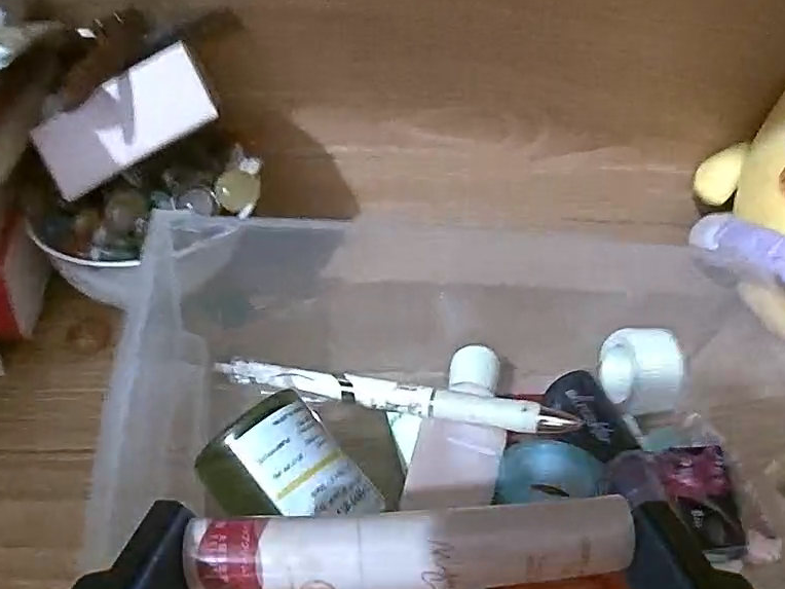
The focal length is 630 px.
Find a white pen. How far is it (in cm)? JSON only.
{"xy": [507, 413], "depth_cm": 22.6}
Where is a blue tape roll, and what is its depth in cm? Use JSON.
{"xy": [535, 469], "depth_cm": 21.6}
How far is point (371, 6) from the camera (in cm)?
27.7
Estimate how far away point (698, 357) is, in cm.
30.3
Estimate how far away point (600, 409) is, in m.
0.24
